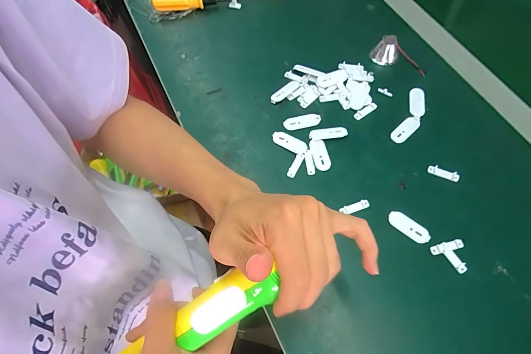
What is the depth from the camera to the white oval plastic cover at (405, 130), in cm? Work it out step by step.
Edges: (418, 117), (393, 142)
Physical size parallel to the image plane: about 4.6 cm
Apparent size = sqrt((418 - 393)^2 + (142 - 117)^2) = 35 px
Focal length: about 300 px
Depth = focal length * physical size / apparent size = 300 * 4.6 / 35 = 39.4 cm
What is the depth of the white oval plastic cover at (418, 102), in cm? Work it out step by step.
Edges: (417, 87), (417, 118)
Physical size parallel to the image plane: about 4.2 cm
Apparent size = 118 - 87 = 31 px
Depth = focal length * physical size / apparent size = 300 * 4.2 / 31 = 40.6 cm
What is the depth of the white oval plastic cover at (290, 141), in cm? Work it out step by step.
Edges: (272, 134), (306, 151)
Physical size parallel to the image plane: about 5.0 cm
Apparent size = sqrt((306 - 272)^2 + (151 - 134)^2) = 38 px
Depth = focal length * physical size / apparent size = 300 * 5.0 / 38 = 39.5 cm
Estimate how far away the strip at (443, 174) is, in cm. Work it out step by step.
Edges: (427, 168), (459, 178)
Physical size parallel to the image plane: about 4.2 cm
Apparent size = sqrt((459 - 427)^2 + (178 - 168)^2) = 34 px
Depth = focal length * physical size / apparent size = 300 * 4.2 / 34 = 37.1 cm
